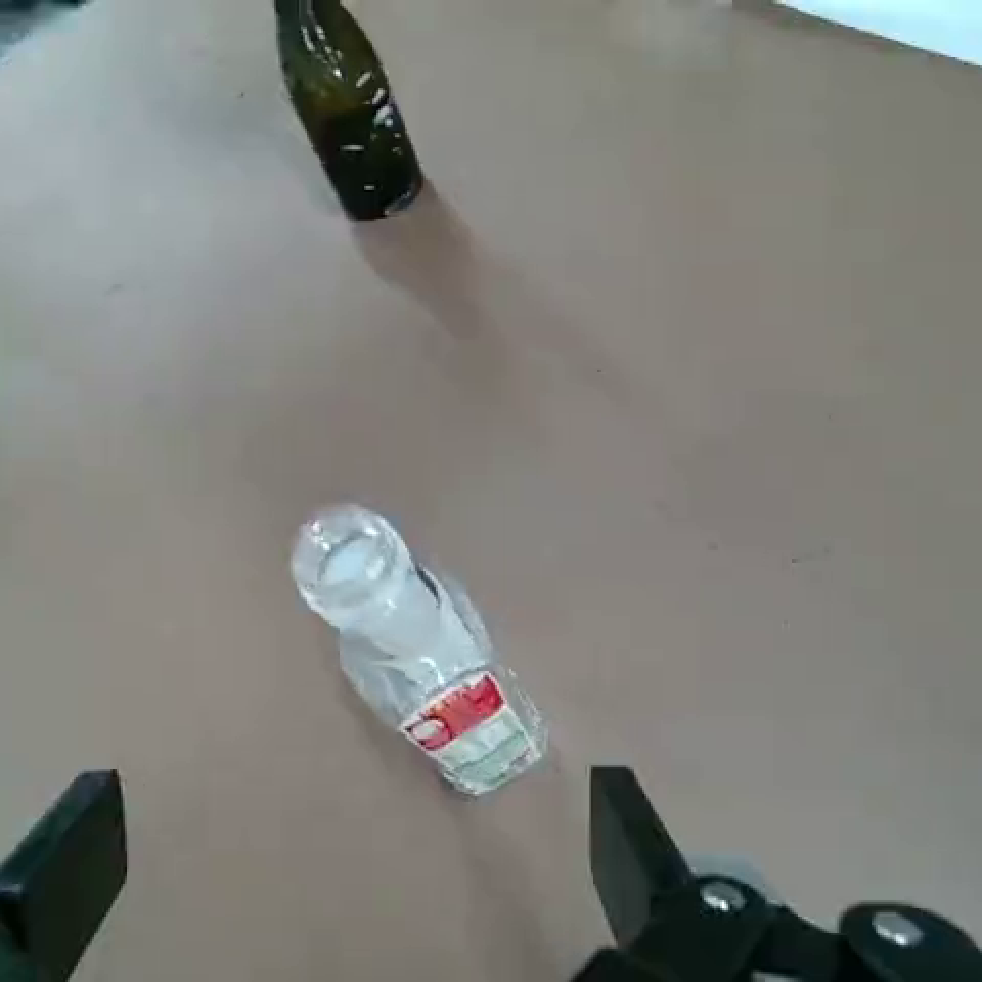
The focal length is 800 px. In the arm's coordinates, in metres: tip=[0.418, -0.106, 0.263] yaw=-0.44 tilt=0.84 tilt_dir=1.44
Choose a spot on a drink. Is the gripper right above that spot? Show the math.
Drink: at (406, 647)
Going straight down, the gripper lands at: (588, 965)
Error right in the picture ≈ -0.030 m
Error up in the picture ≈ 0.085 m
Picture right, in the arm's axes = (cos(yaw), sin(yaw)) = (cos(-0.44), sin(-0.44)) = (0.905, -0.426)
Picture up, in the arm's axes = (-sin(yaw), cos(yaw)) = (0.426, 0.905)
Move = error right · picture right + error up · picture up = -0.030 · (0.905, -0.426) + 0.085 · (0.426, 0.905) = (0.009, 0.090) m
Goal = tip + move = (0.418, -0.106) + (0.009, 0.090) = (0.427, -0.016) m
Distance to move = √(0.009² + 0.090²) = 0.090 m
Lined up (within 0.02 m)? 0.090 ≥ 0.02, so no
